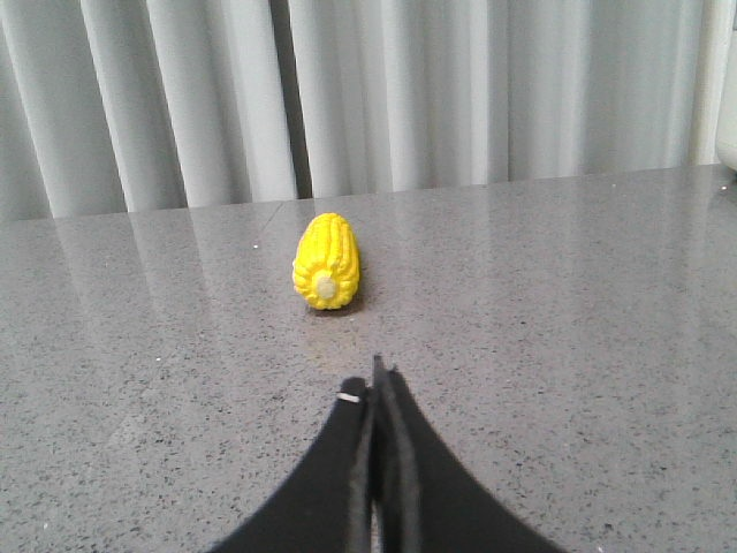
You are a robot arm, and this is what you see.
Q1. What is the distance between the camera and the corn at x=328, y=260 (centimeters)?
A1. 40.6cm

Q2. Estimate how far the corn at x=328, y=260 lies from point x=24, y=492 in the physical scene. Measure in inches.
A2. 8.7in

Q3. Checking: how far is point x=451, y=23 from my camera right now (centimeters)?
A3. 70.5cm

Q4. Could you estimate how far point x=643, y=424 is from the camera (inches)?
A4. 10.6in

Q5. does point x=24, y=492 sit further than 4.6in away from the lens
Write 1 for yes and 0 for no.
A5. 1

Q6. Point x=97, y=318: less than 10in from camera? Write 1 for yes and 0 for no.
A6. 0

